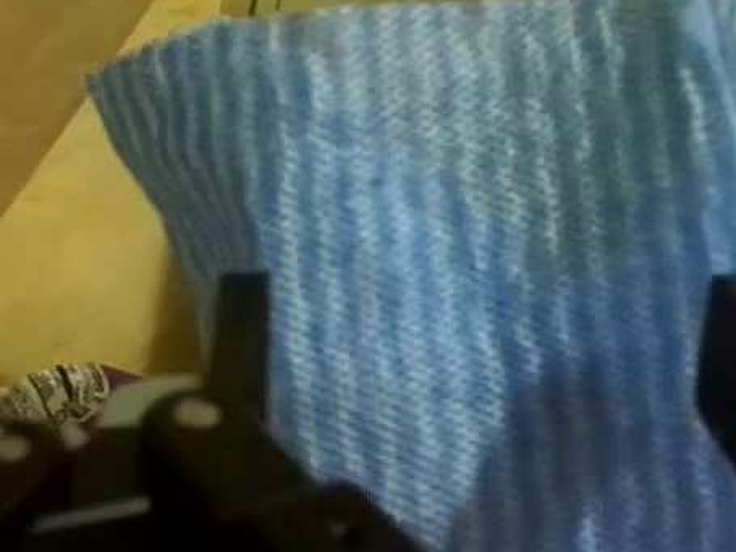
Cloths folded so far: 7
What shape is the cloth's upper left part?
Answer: It comes to a pointed corner.
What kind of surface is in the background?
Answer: It is a plain, yellowish-tan surface.
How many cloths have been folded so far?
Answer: 7 cloths
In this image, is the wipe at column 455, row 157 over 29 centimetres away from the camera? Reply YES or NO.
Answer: NO
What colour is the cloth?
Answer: Mostly blue, with lighter streaks
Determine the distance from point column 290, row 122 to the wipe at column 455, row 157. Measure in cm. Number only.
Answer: 2.6
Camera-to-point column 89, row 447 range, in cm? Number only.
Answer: 12.3
